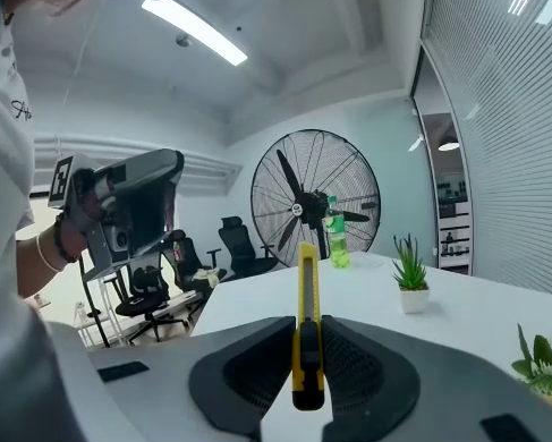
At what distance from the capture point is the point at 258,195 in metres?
1.073

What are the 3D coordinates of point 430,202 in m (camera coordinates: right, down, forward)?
(1.781, -0.254, 1.509)

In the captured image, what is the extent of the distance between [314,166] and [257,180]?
374 mm

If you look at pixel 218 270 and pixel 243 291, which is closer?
pixel 243 291

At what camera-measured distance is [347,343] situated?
0.225ft

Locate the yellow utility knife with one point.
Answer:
(307, 316)

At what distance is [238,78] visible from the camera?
2.395m

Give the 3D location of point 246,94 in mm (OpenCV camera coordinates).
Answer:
(-607, -2287, 2793)

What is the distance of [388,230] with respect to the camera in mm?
1790

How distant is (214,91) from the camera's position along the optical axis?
8.432ft

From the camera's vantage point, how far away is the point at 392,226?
175.7cm

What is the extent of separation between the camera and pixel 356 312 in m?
0.271

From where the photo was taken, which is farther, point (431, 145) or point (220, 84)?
point (220, 84)

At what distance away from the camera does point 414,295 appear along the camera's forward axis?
202 millimetres

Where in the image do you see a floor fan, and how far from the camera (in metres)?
(314, 204), 0.871 metres

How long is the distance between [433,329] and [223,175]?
3450 millimetres

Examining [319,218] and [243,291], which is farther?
[319,218]

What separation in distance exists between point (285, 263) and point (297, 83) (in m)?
2.827

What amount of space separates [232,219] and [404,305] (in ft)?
8.242
